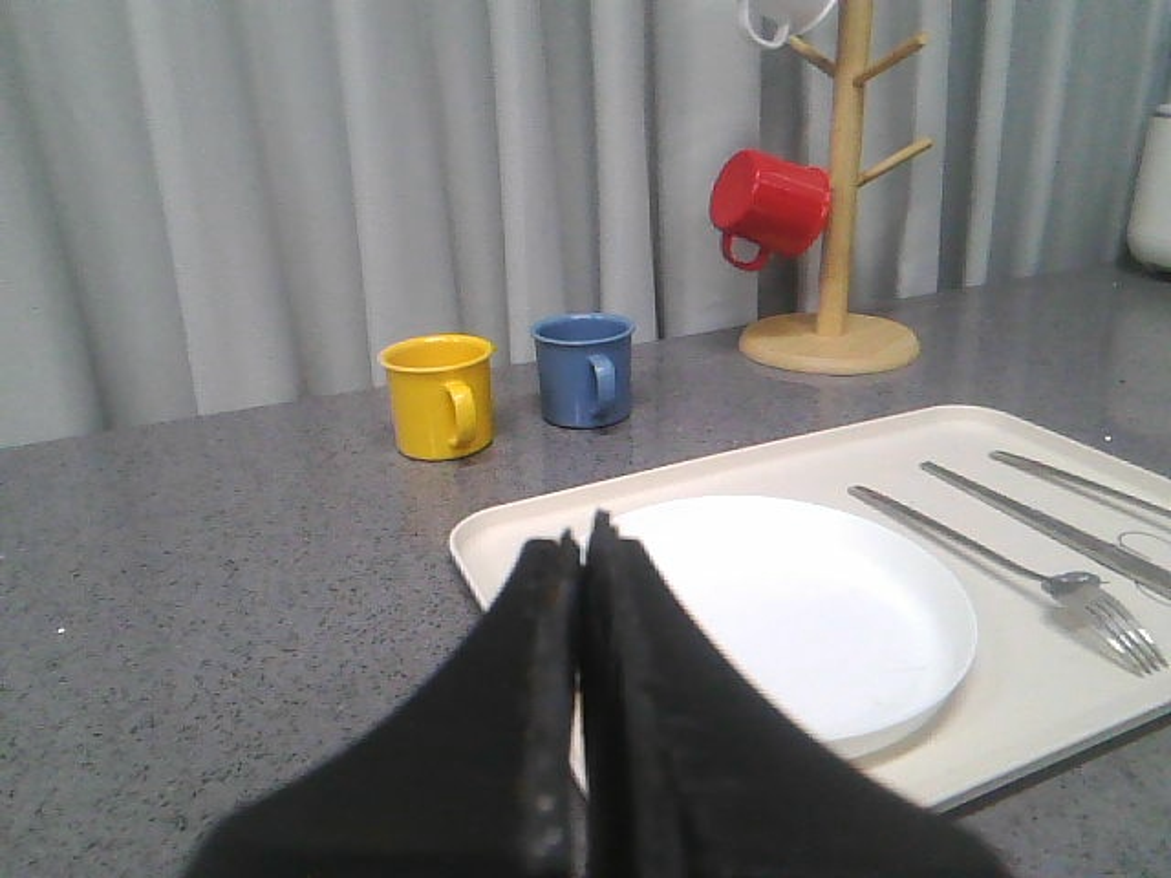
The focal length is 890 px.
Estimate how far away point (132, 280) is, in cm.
68.1
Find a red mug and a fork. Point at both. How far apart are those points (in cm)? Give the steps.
Red mug: at (771, 202), depth ≈ 69.0 cm
Fork: at (1074, 589), depth ≈ 42.5 cm
Offset in the image plane ≈ 25.6 cm
Depth offset = 69.0 − 42.5 = 26.5 cm
Distance = √(offset in the image plane² + depth offset²) = √(25.6² + 26.5²) = 36.8 cm
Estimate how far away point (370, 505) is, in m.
0.550
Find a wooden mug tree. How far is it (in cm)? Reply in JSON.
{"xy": [827, 342], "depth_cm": 77.5}
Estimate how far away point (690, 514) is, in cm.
47.8
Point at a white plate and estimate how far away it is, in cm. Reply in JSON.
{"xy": [827, 608], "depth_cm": 41.7}
